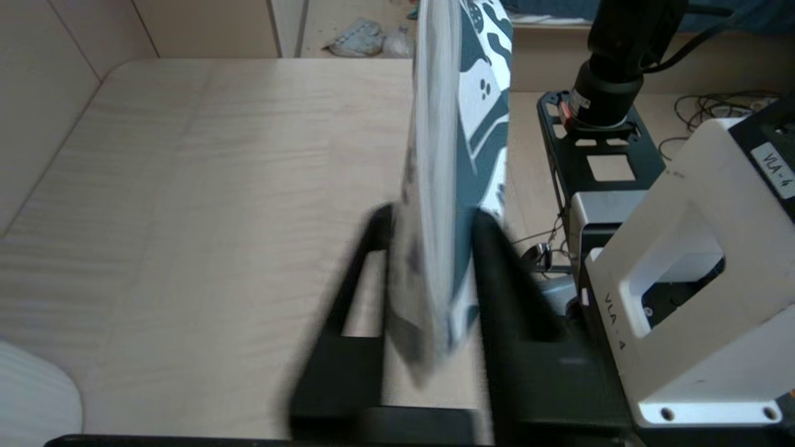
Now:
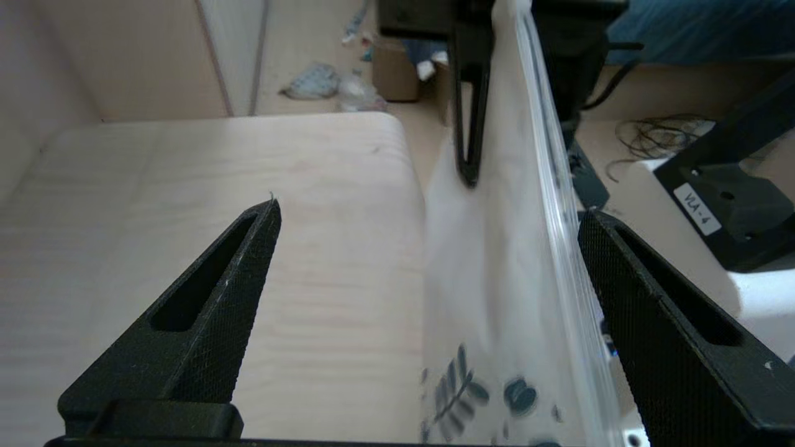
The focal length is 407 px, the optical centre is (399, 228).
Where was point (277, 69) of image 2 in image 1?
[323, 24]
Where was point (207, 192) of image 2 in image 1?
[255, 130]
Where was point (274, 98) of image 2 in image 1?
[317, 53]
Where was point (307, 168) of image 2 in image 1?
[354, 112]
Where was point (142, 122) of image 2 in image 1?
[195, 59]
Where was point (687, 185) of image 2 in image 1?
[768, 144]
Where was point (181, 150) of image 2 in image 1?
[231, 88]
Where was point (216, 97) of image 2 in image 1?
[267, 36]
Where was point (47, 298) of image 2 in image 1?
[107, 218]
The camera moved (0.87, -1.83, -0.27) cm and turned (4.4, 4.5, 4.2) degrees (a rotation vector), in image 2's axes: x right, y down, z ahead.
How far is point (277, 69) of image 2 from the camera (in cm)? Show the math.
Same point in image 1: (323, 24)
Lens distortion: small
With the camera's turn undone = (323, 24) rotated by (-4.4, -4.5, -4.2) degrees = (279, 65)
Shift in y = 65 - 69 = -4 px, too small to triangulate
Depth ≈ 184.3 cm
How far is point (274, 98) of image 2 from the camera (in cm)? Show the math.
Same point in image 1: (317, 53)
Lens distortion: small
With the camera's turn undone = (317, 53) rotated by (-4.4, -4.5, -4.2) degrees = (275, 93)
Shift in y = 93 - 98 = -5 px, too small to triangulate
Depth ≈ 170.1 cm
